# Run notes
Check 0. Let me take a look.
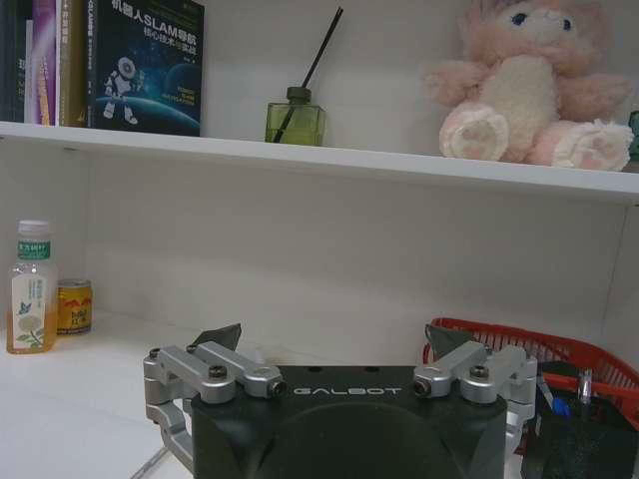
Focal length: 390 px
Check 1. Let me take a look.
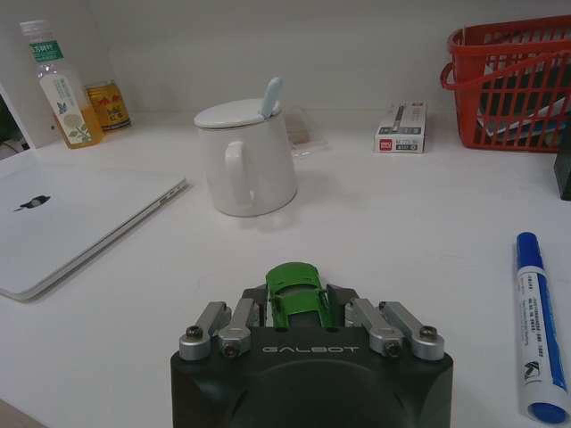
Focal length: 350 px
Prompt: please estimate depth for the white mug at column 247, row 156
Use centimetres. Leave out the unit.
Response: 31.4

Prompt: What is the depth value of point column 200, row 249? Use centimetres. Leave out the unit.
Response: 31.4

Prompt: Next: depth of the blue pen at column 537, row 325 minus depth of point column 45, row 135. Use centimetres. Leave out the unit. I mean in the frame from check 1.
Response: -49.6

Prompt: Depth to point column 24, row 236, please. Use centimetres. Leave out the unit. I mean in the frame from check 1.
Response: 35.4

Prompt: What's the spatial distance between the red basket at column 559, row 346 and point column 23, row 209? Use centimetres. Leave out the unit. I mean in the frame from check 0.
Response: 92.2

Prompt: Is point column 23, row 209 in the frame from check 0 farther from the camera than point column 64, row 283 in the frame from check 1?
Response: yes

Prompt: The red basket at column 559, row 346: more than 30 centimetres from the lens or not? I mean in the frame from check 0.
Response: yes

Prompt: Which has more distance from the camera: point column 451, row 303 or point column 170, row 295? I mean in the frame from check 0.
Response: point column 170, row 295

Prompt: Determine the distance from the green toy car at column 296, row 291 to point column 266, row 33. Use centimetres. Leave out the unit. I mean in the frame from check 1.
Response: 53.0

